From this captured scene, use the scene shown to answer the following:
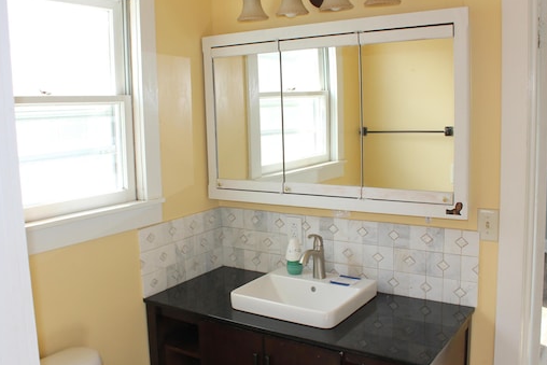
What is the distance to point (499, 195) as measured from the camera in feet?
7.03

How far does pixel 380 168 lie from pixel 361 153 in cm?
10

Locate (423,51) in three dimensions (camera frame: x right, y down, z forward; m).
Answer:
(0.59, -0.51, 2.15)

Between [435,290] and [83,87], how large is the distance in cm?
167

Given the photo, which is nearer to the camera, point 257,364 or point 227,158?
point 257,364

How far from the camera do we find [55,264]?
6.70 feet

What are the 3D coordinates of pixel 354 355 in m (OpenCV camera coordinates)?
(0.28, 0.60, 1.93)

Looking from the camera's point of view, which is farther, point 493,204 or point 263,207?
point 263,207

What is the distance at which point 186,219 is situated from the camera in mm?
2645

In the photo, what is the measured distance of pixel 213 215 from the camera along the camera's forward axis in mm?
2818

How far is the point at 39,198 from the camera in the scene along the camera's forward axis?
2.01 m

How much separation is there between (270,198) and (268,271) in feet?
1.33

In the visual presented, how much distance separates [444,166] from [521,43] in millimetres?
525

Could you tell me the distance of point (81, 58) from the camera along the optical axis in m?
2.14

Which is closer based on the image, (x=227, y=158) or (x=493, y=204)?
(x=493, y=204)

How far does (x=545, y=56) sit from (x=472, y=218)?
673mm

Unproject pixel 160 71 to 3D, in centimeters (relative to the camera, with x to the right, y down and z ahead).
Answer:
(-51, -50, 243)

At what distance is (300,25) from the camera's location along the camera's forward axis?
2431 mm

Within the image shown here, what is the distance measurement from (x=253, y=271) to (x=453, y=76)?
1.36 meters

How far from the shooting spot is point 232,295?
2302mm

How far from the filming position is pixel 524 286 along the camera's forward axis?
2.15 m
